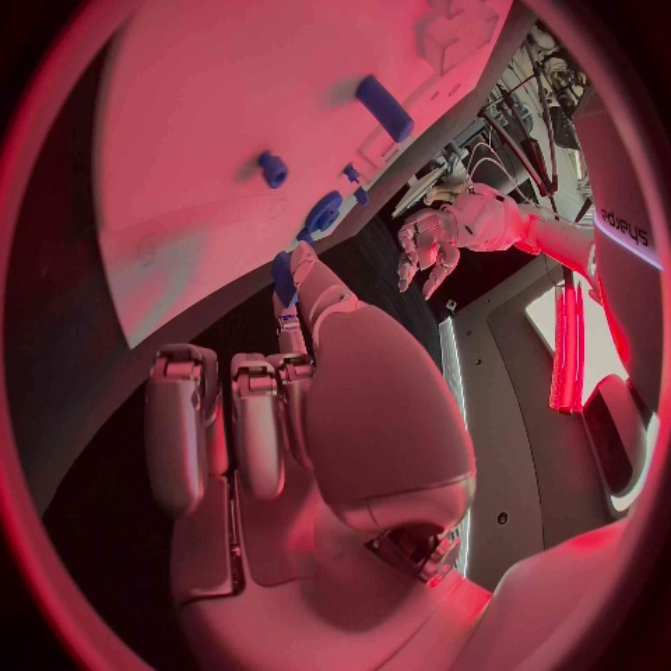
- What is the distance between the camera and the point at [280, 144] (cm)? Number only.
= 8.7
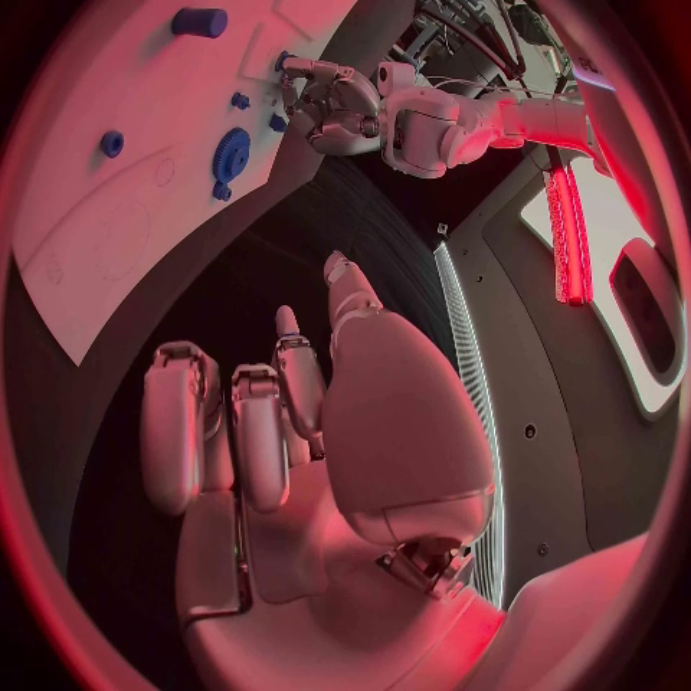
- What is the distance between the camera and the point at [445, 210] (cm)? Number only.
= 229.8
